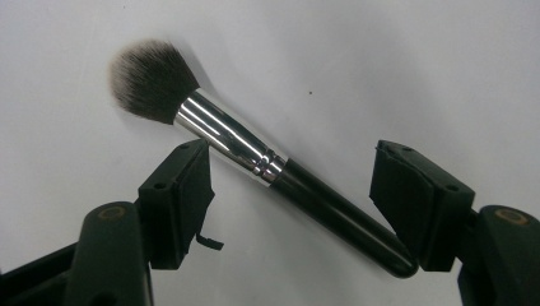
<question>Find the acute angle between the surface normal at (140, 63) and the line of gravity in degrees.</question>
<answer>8°</answer>
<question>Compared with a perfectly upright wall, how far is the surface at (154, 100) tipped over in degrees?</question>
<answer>61°</answer>
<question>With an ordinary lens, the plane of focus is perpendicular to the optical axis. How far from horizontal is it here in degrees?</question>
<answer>3°</answer>
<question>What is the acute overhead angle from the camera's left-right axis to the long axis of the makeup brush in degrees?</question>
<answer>40°</answer>
